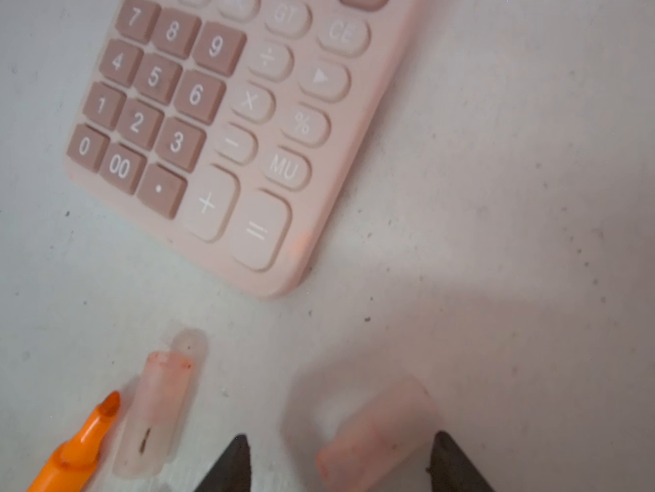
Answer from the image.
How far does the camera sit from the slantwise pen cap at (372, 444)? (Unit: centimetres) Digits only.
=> 9.8
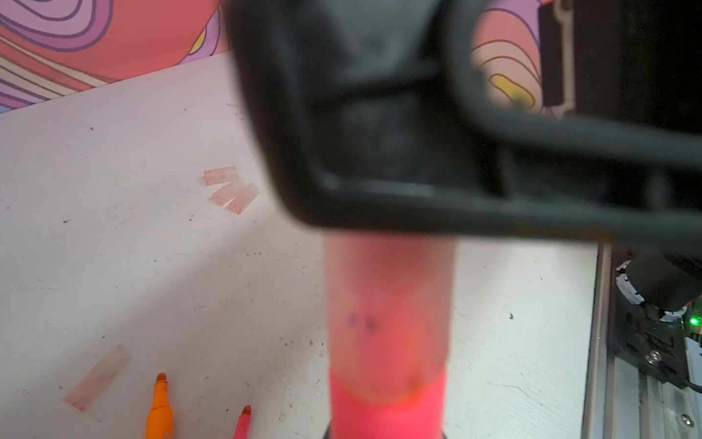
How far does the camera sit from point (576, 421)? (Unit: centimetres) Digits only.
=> 25.3
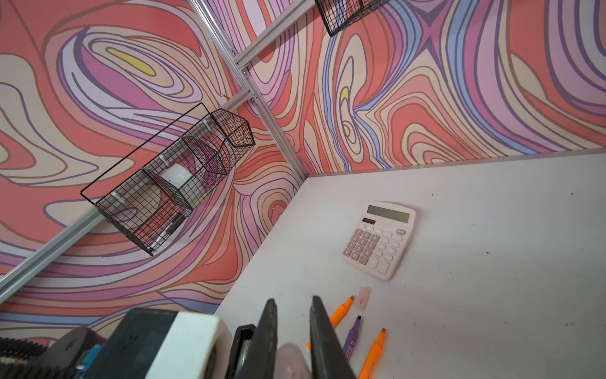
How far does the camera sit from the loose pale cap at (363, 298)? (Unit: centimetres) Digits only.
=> 39.0
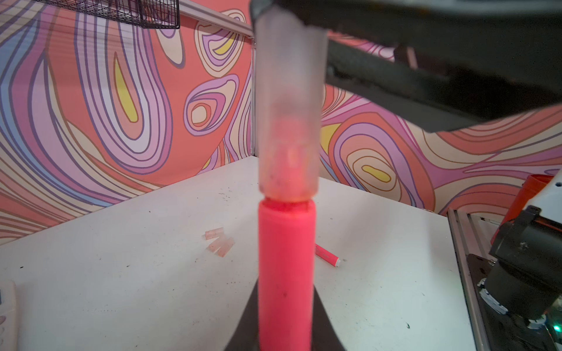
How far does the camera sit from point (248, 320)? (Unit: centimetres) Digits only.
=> 6.6
